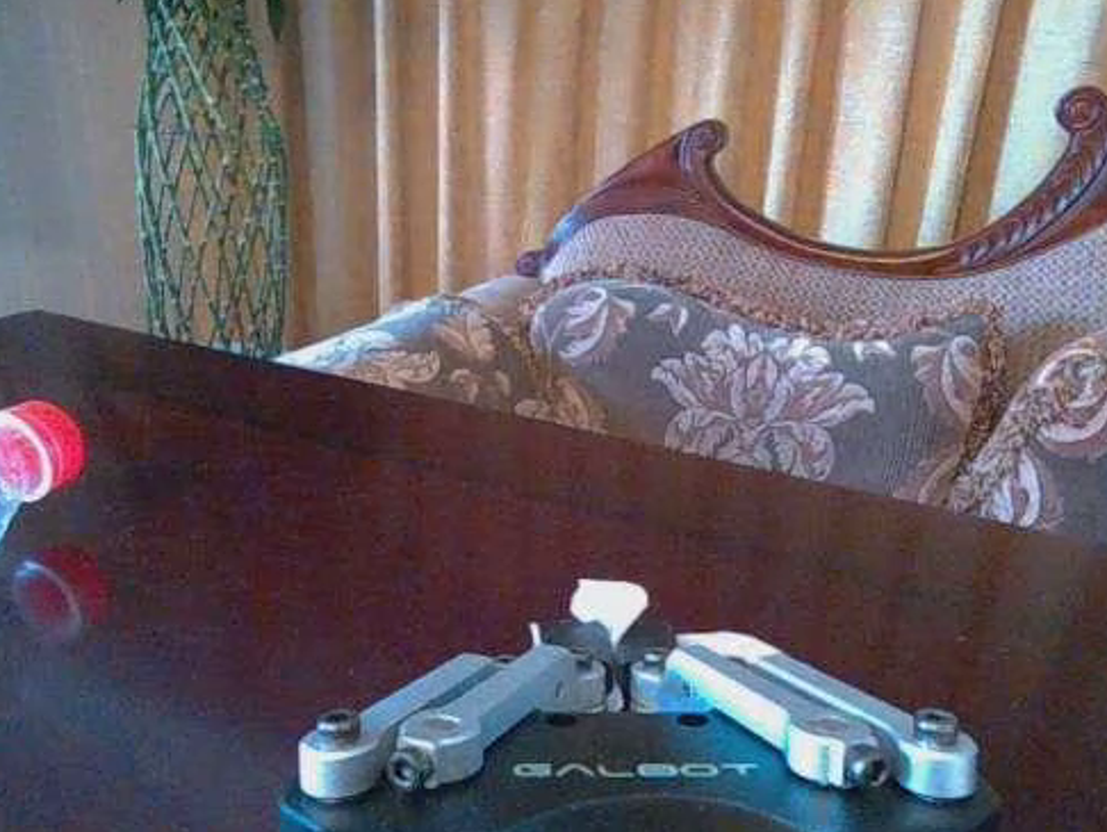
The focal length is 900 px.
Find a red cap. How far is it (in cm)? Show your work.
Location: (33, 441)
Edge pixels: (14, 406), (56, 489)
Size in pixels = sqrt((56 - 14)**2 + (489 - 406)**2) = 93 px
Real size ~ 3.1 cm
Depth = focal length * real size / size in pixels = 900 * 3.1 / 93 = 30.0 cm
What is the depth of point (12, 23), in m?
2.204
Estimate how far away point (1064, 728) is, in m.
0.237
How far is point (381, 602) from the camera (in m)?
0.286
